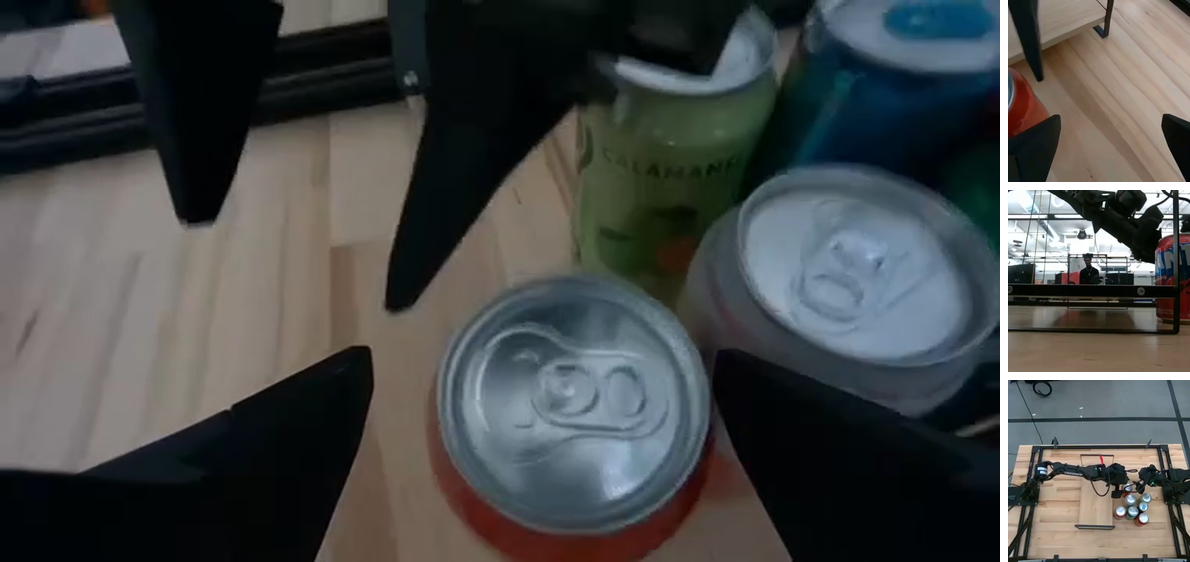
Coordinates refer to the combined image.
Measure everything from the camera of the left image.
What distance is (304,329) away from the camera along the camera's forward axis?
255mm

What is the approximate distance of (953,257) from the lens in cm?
11.3

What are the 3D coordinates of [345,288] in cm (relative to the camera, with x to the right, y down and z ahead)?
(-8.3, 0.2, 26.6)

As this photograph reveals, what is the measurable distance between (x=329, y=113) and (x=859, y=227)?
1.047ft

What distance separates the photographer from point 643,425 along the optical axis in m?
0.104

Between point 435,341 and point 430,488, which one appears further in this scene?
point 435,341

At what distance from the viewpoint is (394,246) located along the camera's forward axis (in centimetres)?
12.9

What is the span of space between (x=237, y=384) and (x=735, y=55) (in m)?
0.247

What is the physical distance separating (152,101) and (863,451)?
0.175 meters

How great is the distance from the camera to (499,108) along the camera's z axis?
4.17 inches

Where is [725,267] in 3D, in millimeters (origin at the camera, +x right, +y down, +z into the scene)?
(54, -4, 122)

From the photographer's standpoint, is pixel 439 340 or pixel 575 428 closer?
pixel 575 428

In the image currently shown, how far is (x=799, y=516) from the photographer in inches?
3.25

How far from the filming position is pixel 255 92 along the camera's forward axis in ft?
0.523

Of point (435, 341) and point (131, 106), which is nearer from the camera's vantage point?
point (435, 341)

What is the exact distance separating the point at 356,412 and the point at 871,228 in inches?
4.80

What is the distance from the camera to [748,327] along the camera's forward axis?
116 mm
